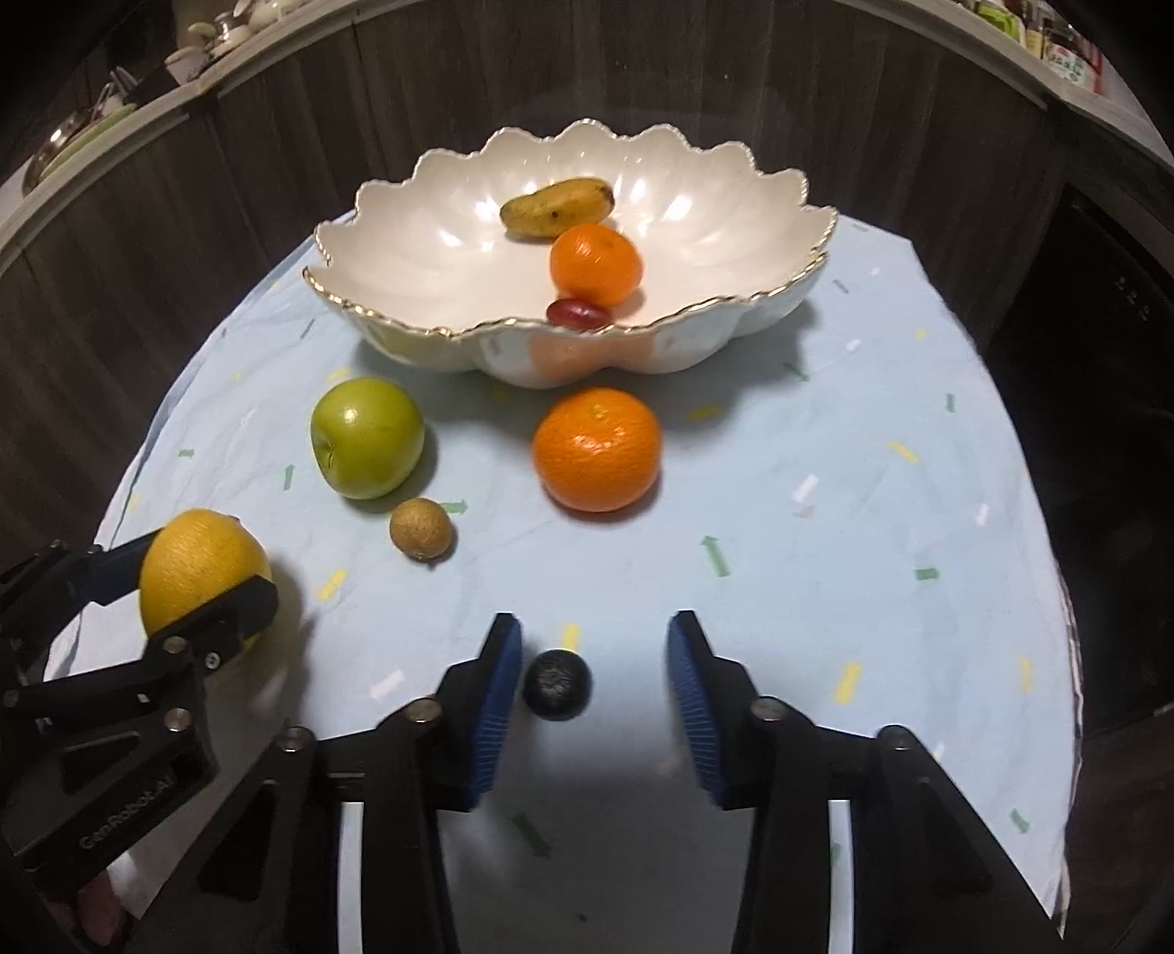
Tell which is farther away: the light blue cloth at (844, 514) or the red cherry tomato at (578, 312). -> The red cherry tomato
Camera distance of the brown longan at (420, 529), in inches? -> ~5.8 inches
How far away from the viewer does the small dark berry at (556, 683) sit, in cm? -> ~12.4 centimeters
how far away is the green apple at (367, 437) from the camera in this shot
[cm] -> ~14.5 centimeters
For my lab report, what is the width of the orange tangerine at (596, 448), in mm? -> ~45 millimeters
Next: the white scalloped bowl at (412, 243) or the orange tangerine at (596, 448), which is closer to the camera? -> The orange tangerine
